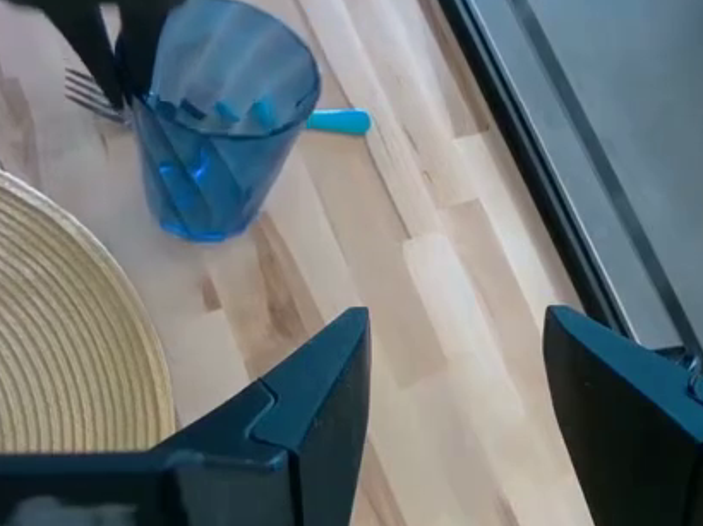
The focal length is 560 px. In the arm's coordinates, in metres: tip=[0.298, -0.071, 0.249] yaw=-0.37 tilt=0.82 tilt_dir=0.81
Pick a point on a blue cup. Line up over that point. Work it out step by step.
Blue cup: at (215, 117)
Spot straight below the gripper: (269, 423)
Offset right in the picture ≈ -0.056 m
Offset up in the picture ≈ 0.130 m
Picture right, in the arm's axes = (cos(yaw), sin(yaw)) = (cos(-0.37), sin(-0.37)) = (0.932, -0.362)
Picture up, in the arm's axes = (-sin(yaw), cos(yaw)) = (0.362, 0.932)
Move = offset right × picture right + offset up × picture up = -0.056 × (0.932, -0.362) + 0.130 × (0.362, 0.932) = (-0.005, 0.141) m
New position = tip + move = (0.298, -0.071) + (-0.005, 0.141) = (0.293, 0.070) m
Distance to move = √((-0.005)² + 0.141²) = 0.141 m
Lined up already (within 0.02 m)? 0.141 ≥ 0.02, so no
